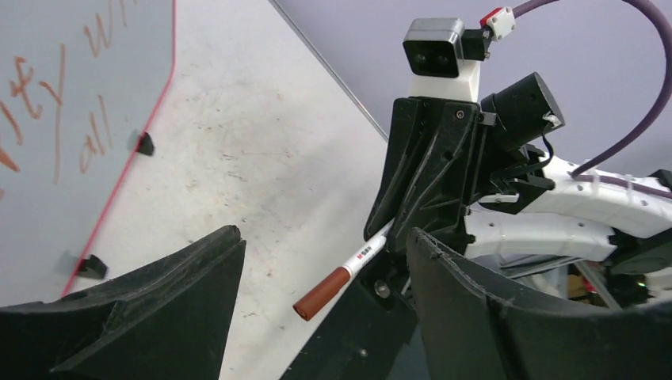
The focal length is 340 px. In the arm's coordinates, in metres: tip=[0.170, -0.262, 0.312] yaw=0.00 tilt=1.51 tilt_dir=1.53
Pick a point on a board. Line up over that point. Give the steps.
Board: at (87, 55)
Where the gripper would land: (156, 344)
Offset right in the picture ≈ -0.131 m
Offset up in the picture ≈ 0.138 m
Picture right, in the arm's axes = (cos(yaw), sin(yaw)) = (cos(0.00), sin(0.00)) = (1.000, 0.000)
Picture up, in the arm's axes = (-sin(yaw), cos(yaw)) = (0.000, 1.000)
Move = offset right * picture right + offset up * picture up = -0.131 * (1.000, 0.000) + 0.138 * (0.000, 1.000) = (-0.131, 0.138) m
Goal = tip + move = (0.170, -0.262) + (-0.131, 0.138) = (0.039, -0.124) m
Length of the move = sqrt((-0.131)^2 + 0.138^2) = 0.190 m
Lined up already (within 0.02 m)? 0.190 >= 0.02, so no
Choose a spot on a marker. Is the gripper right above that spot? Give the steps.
Marker: at (325, 290)
Where the gripper would land: (156, 344)
Offset right in the picture ≈ 0.031 m
Offset up in the picture ≈ -0.007 m (measured in the arm's xy plane; from this camera angle, the point appears above the landing spot)
Picture right, in the arm's axes = (cos(yaw), sin(yaw)) = (cos(0.00), sin(0.00)) = (1.000, 0.000)
Picture up, in the arm's axes = (-sin(yaw), cos(yaw)) = (0.000, 1.000)
Move = offset right * picture right + offset up * picture up = 0.031 * (1.000, 0.000) + (-0.007) * (0.000, 1.000) = (0.031, -0.007) m
Goal = tip + move = (0.170, -0.262) + (0.031, -0.007) = (0.201, -0.269) m
Length of the move = sqrt(0.031^2 + (-0.007)^2) = 0.032 m
Lined up (within 0.02 m)? 0.032 >= 0.02, so no
